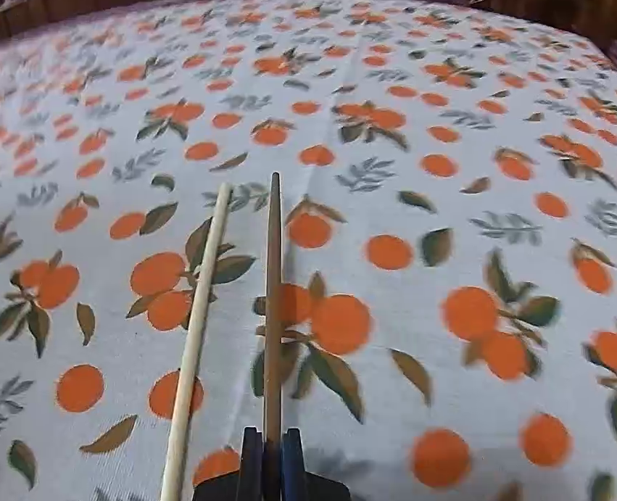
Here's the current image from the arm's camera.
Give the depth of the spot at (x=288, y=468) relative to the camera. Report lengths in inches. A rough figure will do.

4 inches

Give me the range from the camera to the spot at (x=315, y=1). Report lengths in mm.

522 millimetres

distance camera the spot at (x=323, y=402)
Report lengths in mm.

148 millimetres

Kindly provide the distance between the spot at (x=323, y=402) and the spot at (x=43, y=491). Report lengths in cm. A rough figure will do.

11 centimetres

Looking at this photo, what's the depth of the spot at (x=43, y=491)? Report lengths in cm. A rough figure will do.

12 centimetres

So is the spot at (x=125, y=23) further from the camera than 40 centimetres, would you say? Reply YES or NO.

YES

